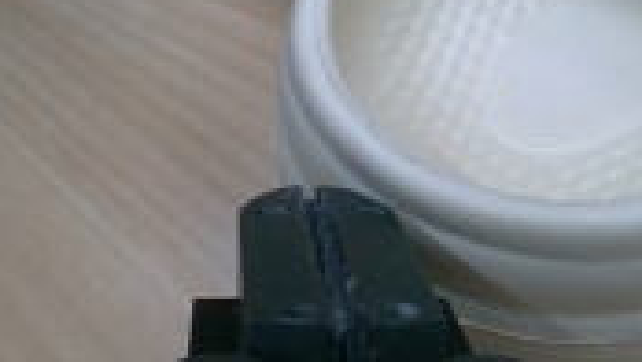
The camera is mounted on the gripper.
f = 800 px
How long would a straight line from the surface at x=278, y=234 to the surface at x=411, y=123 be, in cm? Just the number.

3.8

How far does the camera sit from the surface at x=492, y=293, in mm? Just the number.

98

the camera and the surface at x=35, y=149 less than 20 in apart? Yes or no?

yes

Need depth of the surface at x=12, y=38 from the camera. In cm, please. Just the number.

20.5

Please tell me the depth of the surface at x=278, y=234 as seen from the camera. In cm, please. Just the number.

9.3

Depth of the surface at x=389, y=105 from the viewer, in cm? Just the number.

12.5

